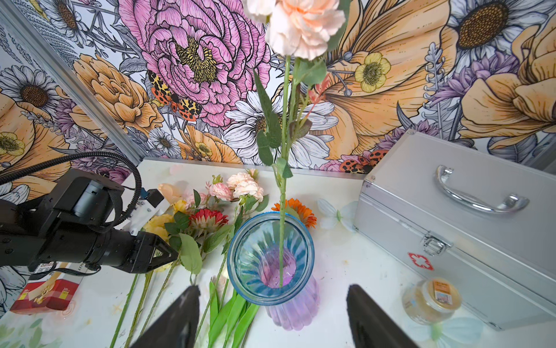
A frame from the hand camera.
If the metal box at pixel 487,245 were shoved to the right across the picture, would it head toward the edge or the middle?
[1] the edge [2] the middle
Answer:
[1]
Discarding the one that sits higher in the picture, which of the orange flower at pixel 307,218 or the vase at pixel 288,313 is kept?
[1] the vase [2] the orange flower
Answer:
[1]
